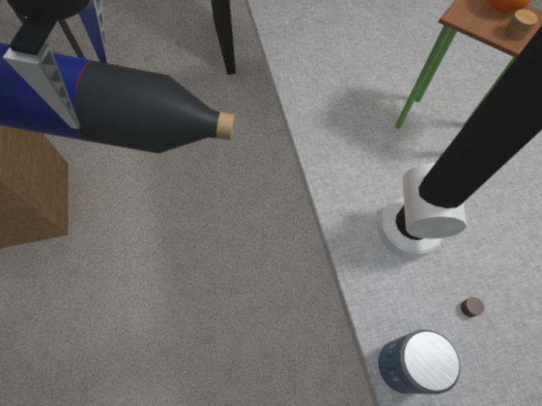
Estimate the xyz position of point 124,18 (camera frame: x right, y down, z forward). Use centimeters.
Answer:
(-74.7, -94.5, 191.6)

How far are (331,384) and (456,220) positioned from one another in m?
0.853

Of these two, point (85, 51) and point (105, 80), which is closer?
point (105, 80)

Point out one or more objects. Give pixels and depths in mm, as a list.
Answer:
- bottle (91, 87): 377 mm
- cylinder (520, 25): 500 mm
- can (419, 363): 455 mm

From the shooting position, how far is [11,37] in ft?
6.030

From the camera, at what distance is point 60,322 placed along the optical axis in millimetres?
1234

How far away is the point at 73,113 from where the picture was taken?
0.366m

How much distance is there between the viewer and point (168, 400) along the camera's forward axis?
1.135 metres

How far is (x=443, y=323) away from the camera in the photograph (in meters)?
0.584

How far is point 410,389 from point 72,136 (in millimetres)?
506

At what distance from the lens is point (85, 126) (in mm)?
390

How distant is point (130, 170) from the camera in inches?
59.19

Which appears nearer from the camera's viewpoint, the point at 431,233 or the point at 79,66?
the point at 79,66

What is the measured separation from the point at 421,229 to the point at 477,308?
0.530 ft

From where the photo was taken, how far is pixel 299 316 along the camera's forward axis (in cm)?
125.4

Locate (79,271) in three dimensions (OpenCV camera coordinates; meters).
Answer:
(-0.669, 0.241, 1.312)

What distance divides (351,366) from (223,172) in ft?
2.765

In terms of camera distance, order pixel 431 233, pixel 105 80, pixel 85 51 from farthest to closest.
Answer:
pixel 85 51
pixel 431 233
pixel 105 80
